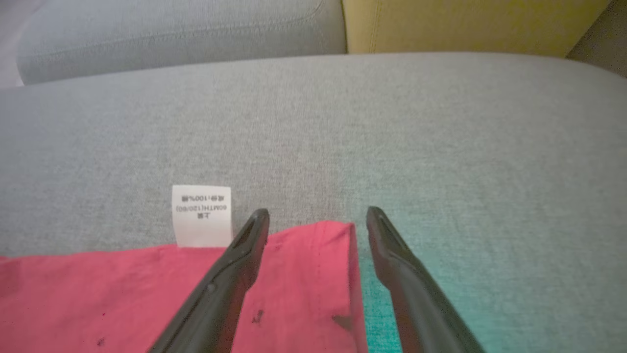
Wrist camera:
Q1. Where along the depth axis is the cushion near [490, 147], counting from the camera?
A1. roughly 15.2 cm

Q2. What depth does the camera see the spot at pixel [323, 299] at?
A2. roughly 10.5 cm

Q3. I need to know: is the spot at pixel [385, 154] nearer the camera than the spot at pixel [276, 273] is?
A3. no

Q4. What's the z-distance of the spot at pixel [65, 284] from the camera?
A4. roughly 11.4 cm

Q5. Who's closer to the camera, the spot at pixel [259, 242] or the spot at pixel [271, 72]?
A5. the spot at pixel [259, 242]

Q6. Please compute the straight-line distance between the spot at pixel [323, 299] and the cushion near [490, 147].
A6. roughly 14.0 cm

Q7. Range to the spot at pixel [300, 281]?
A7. roughly 10.9 cm

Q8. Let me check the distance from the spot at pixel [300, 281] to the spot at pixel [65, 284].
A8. roughly 11.7 cm

